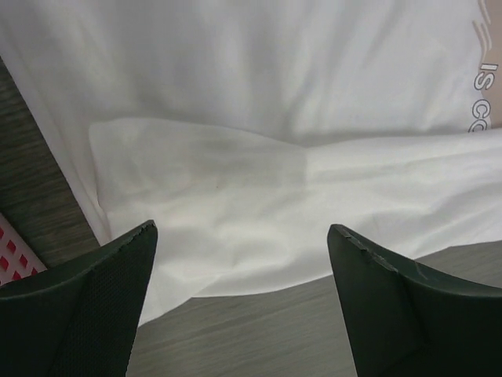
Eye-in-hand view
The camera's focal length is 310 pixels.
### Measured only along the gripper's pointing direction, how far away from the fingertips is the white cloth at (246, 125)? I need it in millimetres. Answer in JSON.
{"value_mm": 53}

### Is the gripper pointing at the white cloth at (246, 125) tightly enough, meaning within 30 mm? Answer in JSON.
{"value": true}

